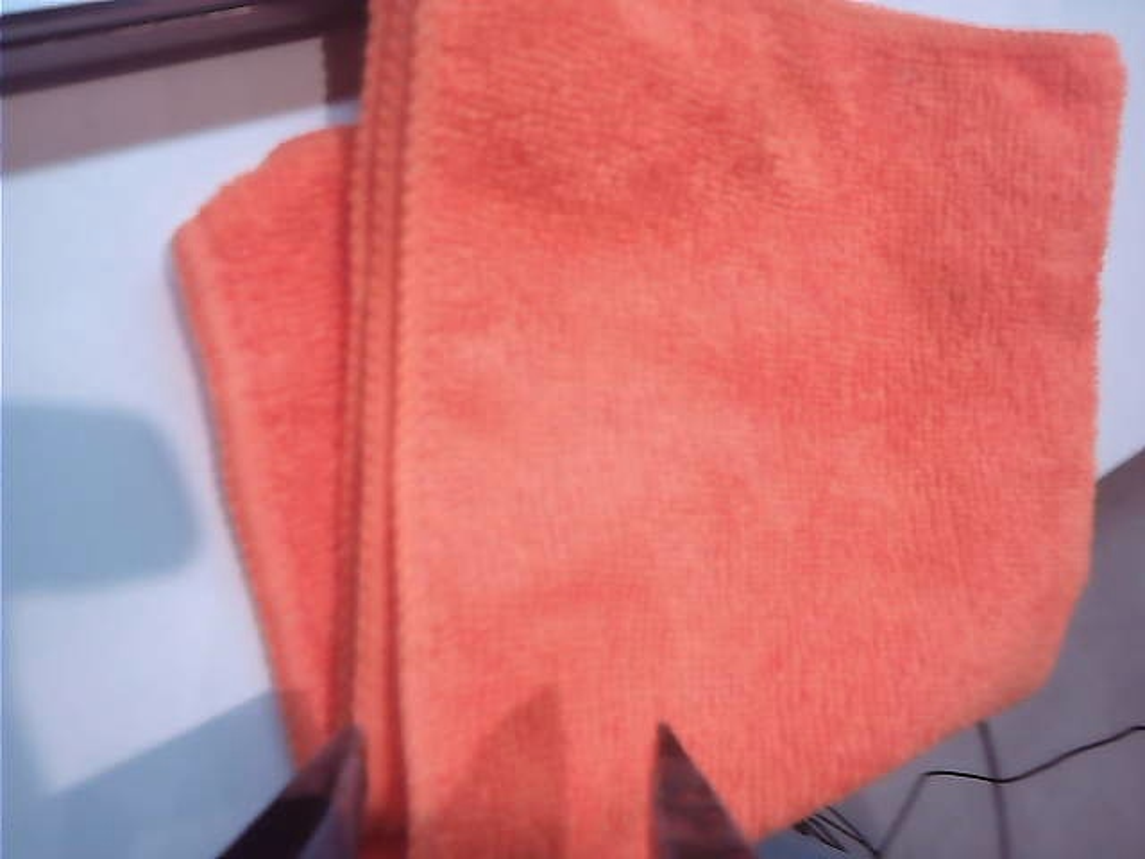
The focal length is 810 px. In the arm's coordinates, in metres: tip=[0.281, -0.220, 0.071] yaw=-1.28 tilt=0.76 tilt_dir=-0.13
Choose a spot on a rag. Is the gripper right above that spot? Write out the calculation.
Rag: pixel (714, 410)
Where the gripper would land: (463, 721)
Offset right in the image ≈ 0.046 m
Offset up in the image ≈ 0.051 m
Image right, in the arm's axes = (cos(yaw), sin(yaw)) = (cos(-1.28), sin(-1.28)) = (0.287, -0.958)
Image up, in the arm's axes = (-sin(yaw), cos(yaw)) = (0.958, 0.287)
Move = offset right × image right + offset up × image up = 0.046 × (0.287, -0.958) + 0.051 × (0.958, 0.287) = (0.062, -0.029) m
Target = tip + move = (0.281, -0.220) + (0.062, -0.029) = (0.343, -0.249) m
Length of the move = √(0.062² + (-0.029)²) = 0.068 m
Lined up (within 0.02 m)? 0.068 ≥ 0.02, so no
